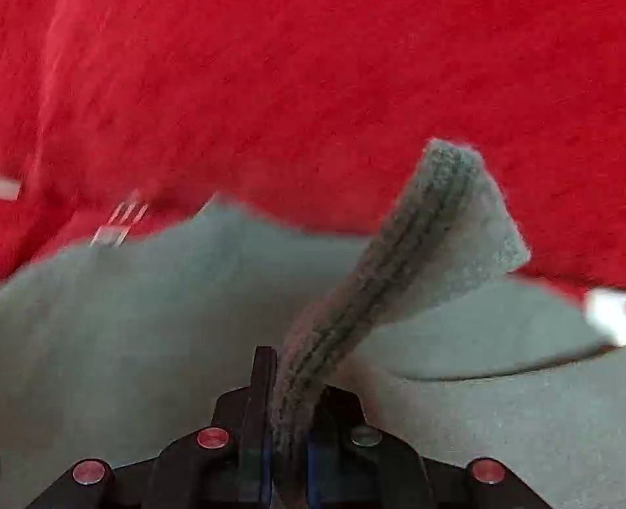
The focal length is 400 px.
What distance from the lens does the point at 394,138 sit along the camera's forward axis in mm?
224

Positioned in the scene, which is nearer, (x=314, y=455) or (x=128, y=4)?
(x=314, y=455)

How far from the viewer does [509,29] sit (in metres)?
0.177

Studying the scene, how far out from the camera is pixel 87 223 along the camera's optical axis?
1.088ft

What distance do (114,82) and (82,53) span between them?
4.1cm

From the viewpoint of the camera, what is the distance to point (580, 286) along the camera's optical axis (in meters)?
0.268

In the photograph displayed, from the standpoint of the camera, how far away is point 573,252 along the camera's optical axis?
248 millimetres

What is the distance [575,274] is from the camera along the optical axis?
0.855 ft

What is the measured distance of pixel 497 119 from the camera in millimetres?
204

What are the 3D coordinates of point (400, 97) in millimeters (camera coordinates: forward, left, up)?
(207, -49, 87)

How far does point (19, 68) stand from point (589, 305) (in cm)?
50.6

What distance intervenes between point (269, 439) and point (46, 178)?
1.128ft

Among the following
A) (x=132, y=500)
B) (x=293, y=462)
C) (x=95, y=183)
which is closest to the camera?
(x=132, y=500)

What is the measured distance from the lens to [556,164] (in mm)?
212

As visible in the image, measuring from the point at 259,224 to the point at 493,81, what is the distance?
0.594 feet

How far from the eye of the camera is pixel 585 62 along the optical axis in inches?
6.93

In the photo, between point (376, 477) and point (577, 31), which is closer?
point (376, 477)

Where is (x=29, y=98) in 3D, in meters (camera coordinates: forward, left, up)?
(0.258, 0.237, 0.133)

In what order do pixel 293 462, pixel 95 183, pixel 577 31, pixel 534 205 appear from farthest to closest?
1. pixel 95 183
2. pixel 534 205
3. pixel 577 31
4. pixel 293 462

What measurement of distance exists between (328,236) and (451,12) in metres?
0.170

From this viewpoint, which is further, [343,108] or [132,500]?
[343,108]

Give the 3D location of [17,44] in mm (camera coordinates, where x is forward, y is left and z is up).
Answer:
(235, 245, 179)

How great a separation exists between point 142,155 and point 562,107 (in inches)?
11.14
